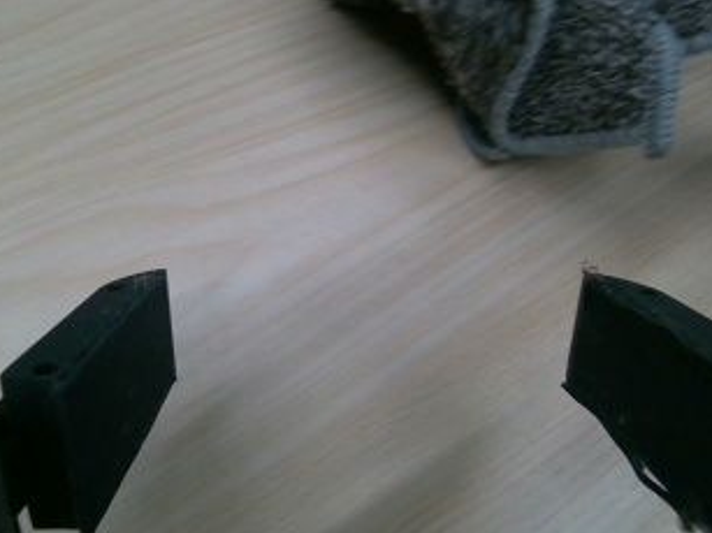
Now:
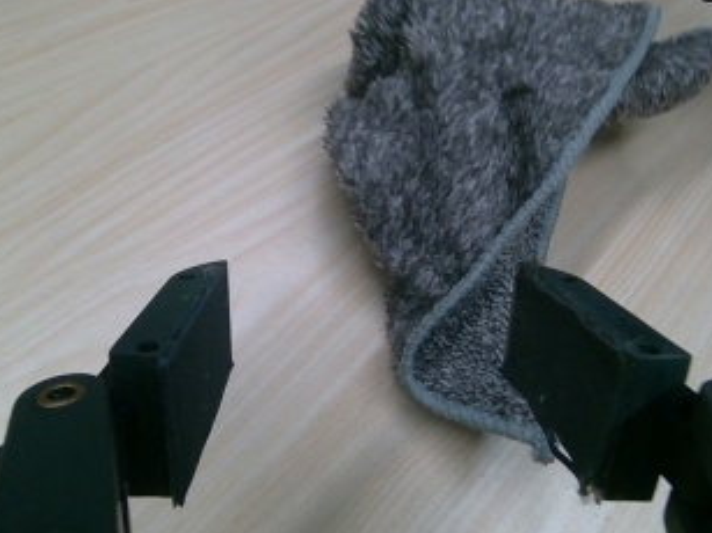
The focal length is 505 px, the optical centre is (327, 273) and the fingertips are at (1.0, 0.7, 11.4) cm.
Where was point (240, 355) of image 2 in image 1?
[241, 326]
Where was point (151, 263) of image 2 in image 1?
[157, 179]
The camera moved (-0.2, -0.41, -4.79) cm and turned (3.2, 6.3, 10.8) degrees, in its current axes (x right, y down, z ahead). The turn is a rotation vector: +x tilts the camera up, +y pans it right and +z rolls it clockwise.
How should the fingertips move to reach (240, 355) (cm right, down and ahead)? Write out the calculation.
Match in image 1: (241, 326)
Lens distortion: small
With the camera's turn undone = (241, 326) rotated by (-3.2, -6.3, -10.8) degrees = (197, 377)
Disparity in x = 197 − 240 = -43 px
Pixels from centre = 197 − 327 = -130 px
Depth = (focal length × move right − pixels from centre × move ahead) ÷ disparity = (505 × (-0.2) − (-130) × (-4.79)) ÷ (-43) = (-101 − 622.7) ÷ (-43) = -723.7 ÷ (-43) = 16.8 cm
Right of the camera = (x − centre x) × depth ÷ focal length = (240 − 327) × 16.8 ÷ 505 = -2.9 cm
Down from the camera = (y − centre y) × depth ÷ focal length = (355 − 273) × 16.8 ÷ 505 = 2.7 cm
Offset = (right, down, depth) − fingertips = (-2.9, 2.7, 16.8) − (1.0, 0.7, 11.4) = (-3.9, 2.0, 5.4) cm
Between the fingers? no
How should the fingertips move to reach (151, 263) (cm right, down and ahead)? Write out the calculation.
Match in image 1: (157, 179)
Lens distortion: small
With the camera's turn undone = (157, 179) rotated by (-3.2, -6.3, -10.8) degrees = (82, 244)
Disparity in x = 82 − 151 = -69 px
Pixels from centre = 82 − 327 = -245 px
Depth = (focal length × move right − pixels from centre × move ahead) ÷ disparity = (505 × (-0.2) − (-245) × (-4.79)) ÷ (-69) = (-101 − 1173.55) ÷ (-69) = -1274.55 ÷ (-69) = 18.5 cm
Right of the camera = (x − centre x) × depth ÷ focal length = (151 − 327) × 18.5 ÷ 505 = -6.4 cm
Down from the camera = (y − centre y) × depth ÷ focal length = (263 − 273) × 18.5 ÷ 505 = -0.4 cm
Offset = (right, down, depth) − fingertips = (-6.4, -0.4, 18.5) − (1.0, 0.7, 11.4) = (-7.4, -1.1, 7.1) cm
Between the fingers? no
